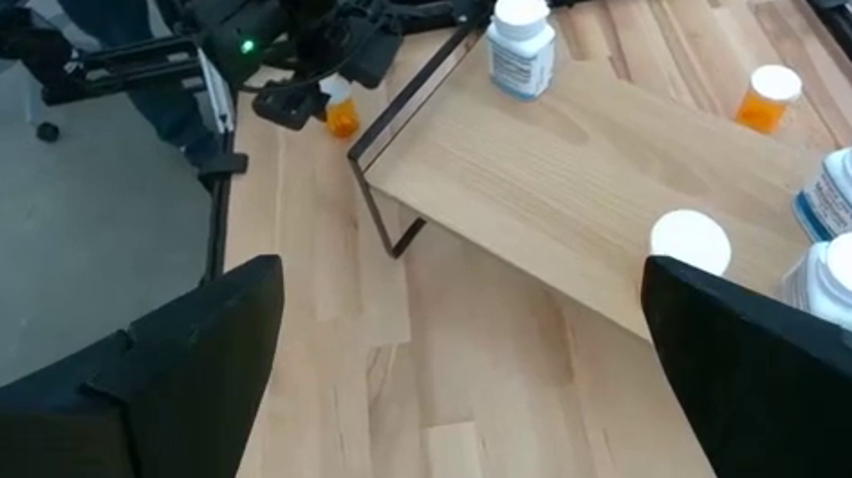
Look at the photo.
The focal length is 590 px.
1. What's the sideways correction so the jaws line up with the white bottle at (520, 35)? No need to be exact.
right by 7 cm
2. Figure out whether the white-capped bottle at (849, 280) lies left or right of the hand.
right
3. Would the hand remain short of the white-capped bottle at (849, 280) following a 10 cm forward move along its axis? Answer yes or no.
yes
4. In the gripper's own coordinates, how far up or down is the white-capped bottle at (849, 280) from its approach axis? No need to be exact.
down by 10 cm
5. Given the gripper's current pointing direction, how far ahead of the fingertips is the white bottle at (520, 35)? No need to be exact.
36 cm
